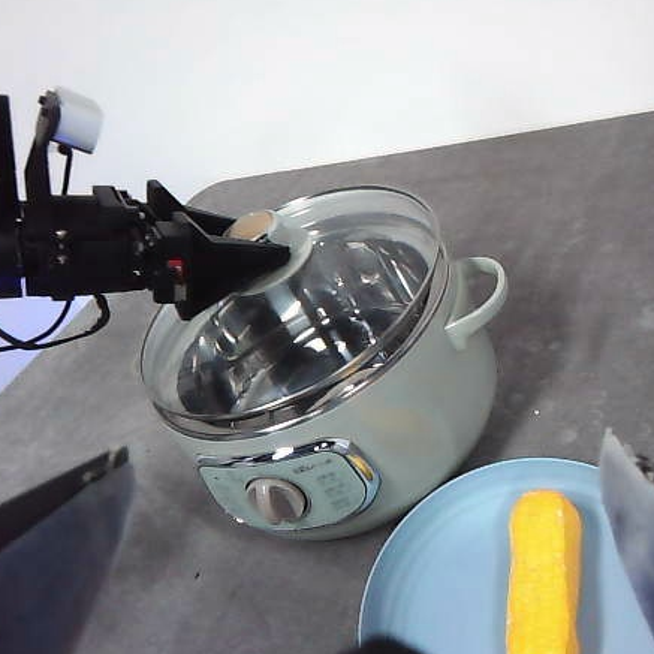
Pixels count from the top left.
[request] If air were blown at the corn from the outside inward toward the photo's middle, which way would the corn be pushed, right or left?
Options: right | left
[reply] left
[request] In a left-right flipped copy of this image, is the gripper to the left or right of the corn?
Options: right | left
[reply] right
